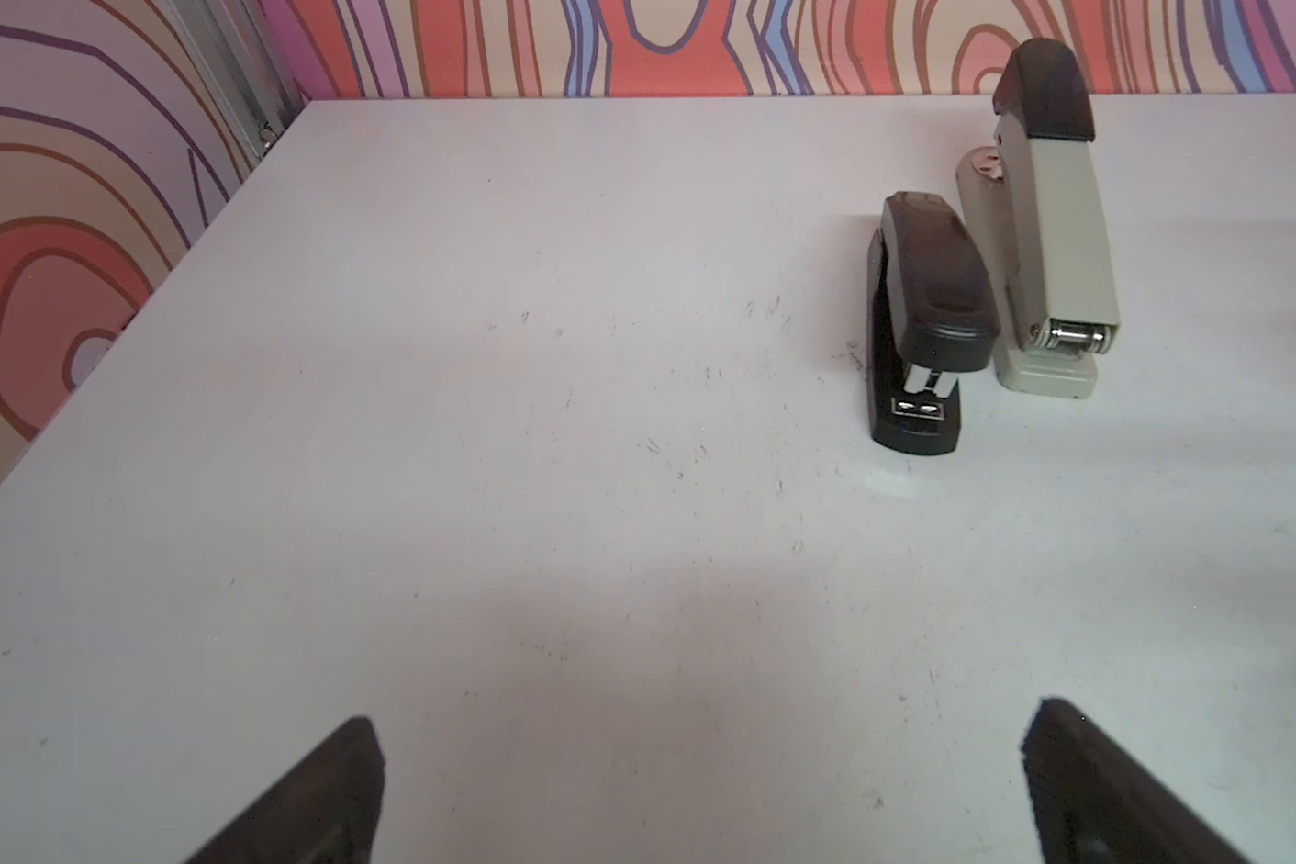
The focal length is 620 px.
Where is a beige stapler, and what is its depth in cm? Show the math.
Pixel: (1027, 185)
Endpoints: (1012, 54), (1057, 396)
Span in the image = √((1057 − 1012)² + (396 − 54)²) = 345 px
Actual span ≈ 14.4 cm
Depth = focal length × actual span / span in the image = 620 × 14.4 / 345 = 25.9 cm
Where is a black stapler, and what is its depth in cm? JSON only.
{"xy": [929, 296], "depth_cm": 19.2}
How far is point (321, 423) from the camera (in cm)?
22.8
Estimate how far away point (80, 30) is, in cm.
29.5
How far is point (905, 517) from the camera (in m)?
0.197
